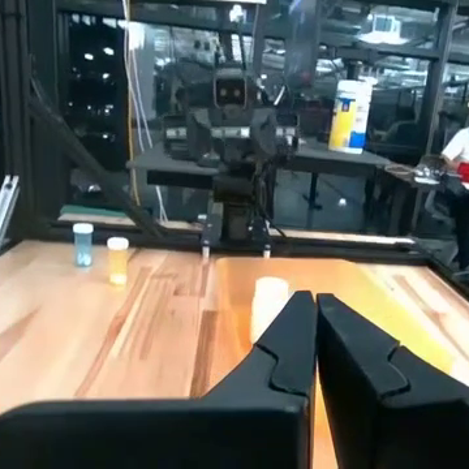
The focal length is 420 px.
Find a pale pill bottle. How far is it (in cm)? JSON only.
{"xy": [117, 242], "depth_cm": 57.4}
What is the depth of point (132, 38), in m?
3.00
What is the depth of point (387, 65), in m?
3.36
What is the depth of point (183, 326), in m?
0.50
